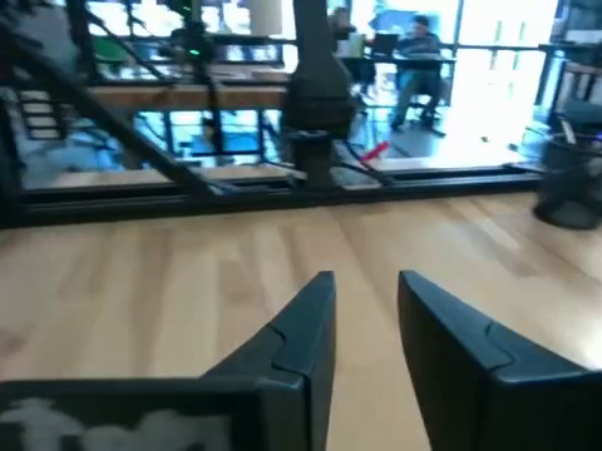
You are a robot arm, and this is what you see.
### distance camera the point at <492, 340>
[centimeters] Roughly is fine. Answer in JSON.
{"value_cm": 7}

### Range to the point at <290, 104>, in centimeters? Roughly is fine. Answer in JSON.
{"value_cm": 48}

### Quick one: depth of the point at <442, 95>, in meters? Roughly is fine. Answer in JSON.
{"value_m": 4.25}

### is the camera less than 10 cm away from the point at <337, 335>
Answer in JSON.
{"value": false}

